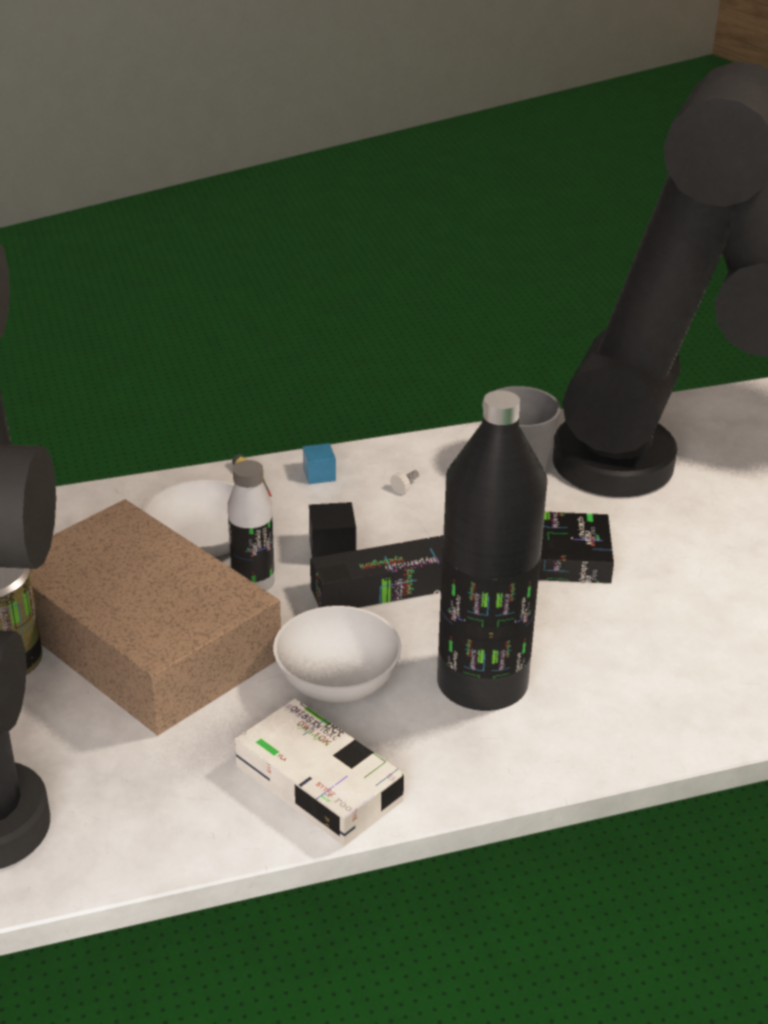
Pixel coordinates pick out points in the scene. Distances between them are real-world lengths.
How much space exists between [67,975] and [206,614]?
2.501 feet

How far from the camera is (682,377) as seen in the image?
3.170 meters

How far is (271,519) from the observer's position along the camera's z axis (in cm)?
147.7

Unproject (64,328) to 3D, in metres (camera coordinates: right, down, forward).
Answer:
(-0.720, -0.414, 3.315)

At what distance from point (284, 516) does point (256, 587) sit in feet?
0.761

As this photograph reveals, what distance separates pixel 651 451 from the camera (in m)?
1.677

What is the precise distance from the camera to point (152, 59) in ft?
12.372

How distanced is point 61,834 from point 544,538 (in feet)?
1.938

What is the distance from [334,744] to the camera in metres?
1.283

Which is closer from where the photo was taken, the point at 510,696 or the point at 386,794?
the point at 386,794

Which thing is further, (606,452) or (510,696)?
(606,452)

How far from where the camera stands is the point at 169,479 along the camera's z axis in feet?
5.511

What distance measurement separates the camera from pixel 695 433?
177.6 centimetres

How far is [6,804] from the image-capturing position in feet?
3.946

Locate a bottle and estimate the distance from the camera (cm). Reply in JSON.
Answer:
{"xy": [251, 525], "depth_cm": 146.0}

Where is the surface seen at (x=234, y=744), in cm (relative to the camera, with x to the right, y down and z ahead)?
(-13.5, 21.0, 133.1)

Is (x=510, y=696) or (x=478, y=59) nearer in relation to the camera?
(x=510, y=696)

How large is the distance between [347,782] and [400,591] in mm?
296
